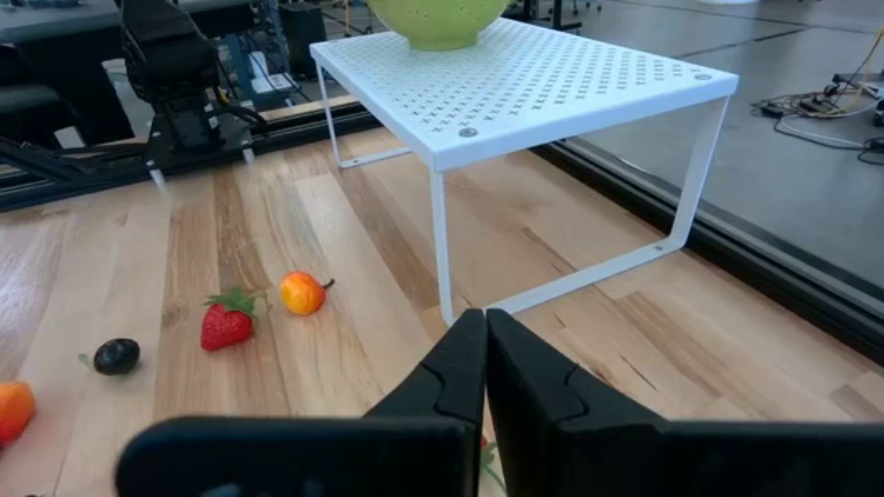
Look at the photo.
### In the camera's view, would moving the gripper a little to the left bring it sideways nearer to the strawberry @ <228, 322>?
yes

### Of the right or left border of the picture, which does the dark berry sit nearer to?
left

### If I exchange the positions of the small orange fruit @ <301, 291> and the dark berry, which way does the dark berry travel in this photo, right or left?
right

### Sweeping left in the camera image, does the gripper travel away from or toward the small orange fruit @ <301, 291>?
toward

